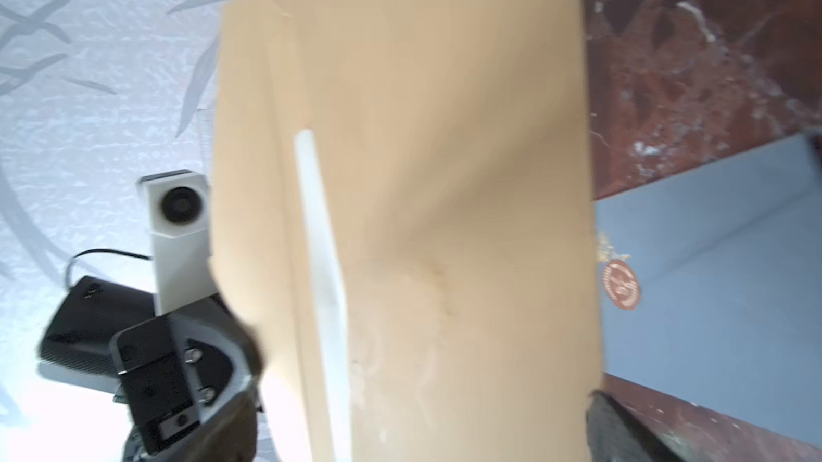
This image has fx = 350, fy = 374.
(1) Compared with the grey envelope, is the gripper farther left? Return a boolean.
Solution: true
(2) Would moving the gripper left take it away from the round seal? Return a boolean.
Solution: true
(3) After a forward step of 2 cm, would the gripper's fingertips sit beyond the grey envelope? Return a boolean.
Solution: false
